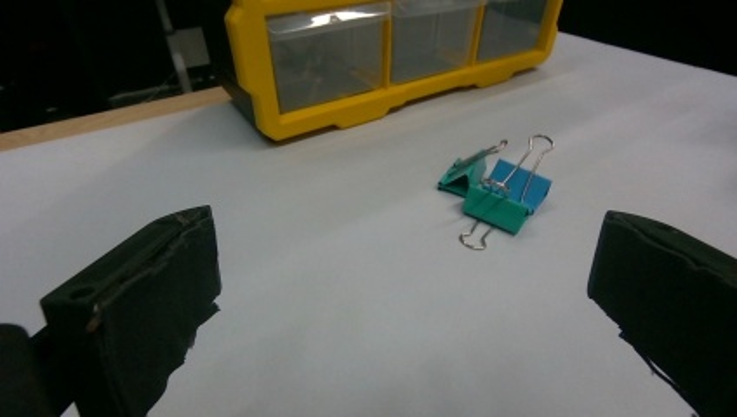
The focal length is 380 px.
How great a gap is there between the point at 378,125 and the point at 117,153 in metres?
0.24

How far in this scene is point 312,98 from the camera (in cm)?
34.7

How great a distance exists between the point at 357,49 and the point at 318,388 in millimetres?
286

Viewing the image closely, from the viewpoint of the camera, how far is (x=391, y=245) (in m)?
0.25

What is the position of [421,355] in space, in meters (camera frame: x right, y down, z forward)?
(0.027, 0.074, 0.192)

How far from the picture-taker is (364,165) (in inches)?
12.61

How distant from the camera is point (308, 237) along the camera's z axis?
25.3 centimetres

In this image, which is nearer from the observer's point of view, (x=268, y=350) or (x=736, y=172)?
(x=268, y=350)

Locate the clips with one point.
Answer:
(497, 190)

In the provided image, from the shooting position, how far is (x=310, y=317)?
0.21m

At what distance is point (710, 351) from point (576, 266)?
0.621 feet

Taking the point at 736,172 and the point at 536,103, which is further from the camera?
the point at 536,103

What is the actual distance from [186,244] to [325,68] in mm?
294

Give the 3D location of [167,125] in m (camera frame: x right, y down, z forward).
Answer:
(-0.197, -0.081, 0.368)

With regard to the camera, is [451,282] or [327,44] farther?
[327,44]

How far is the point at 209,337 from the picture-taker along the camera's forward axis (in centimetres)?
19.5

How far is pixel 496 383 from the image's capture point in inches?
7.14

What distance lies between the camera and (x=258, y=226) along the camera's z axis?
26.0 cm
